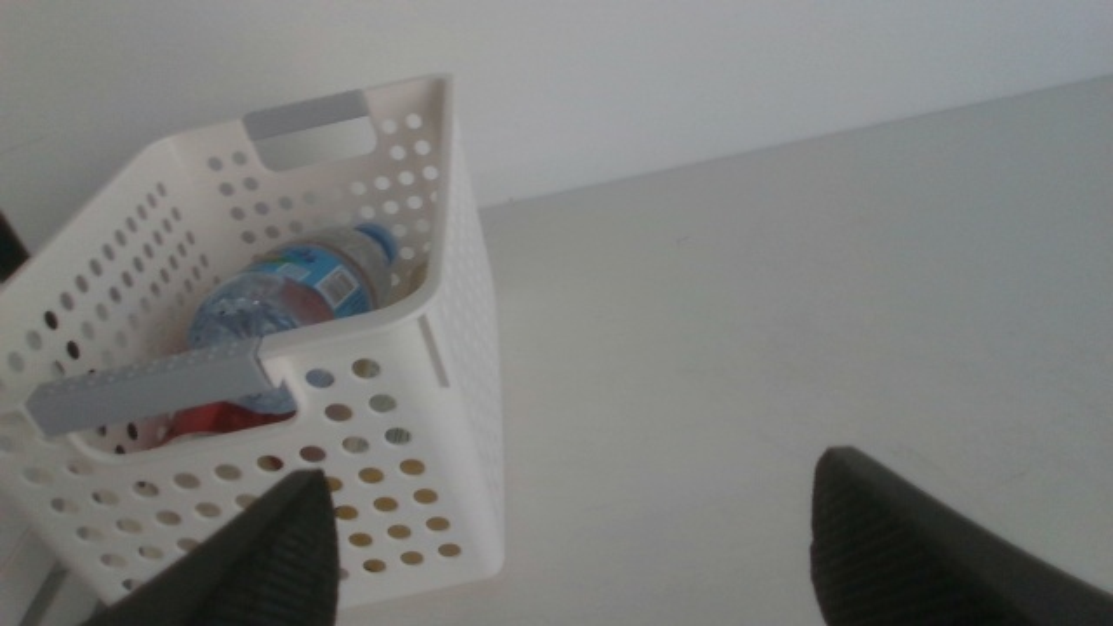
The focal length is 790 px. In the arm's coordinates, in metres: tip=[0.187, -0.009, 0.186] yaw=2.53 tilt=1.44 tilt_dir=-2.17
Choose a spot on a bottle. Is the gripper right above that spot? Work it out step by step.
Bottle: at (319, 280)
Spot straight below the gripper: below the image
Error right in the image: about -0.127 m
Error up in the image: about 0.243 m
Image right, in the arm's axes = (cos(yaw), sin(yaw)) = (cos(2.53), sin(2.53)) = (-0.819, 0.574)
Image up, in the arm's axes = (-sin(yaw), cos(yaw)) = (-0.574, -0.819)
Move = error right * image right + error up * image up = -0.127 * (-0.819, 0.574) + 0.243 * (-0.574, -0.819) = (-0.035, -0.272) m
Goal = tip + move = (0.187, -0.009) + (-0.035, -0.272) = (0.152, -0.281) m
Length of the move = sqrt((-0.035)^2 + (-0.272)^2) = 0.274 m
Lined up (within 0.02 m)? 0.274 >= 0.02, so no
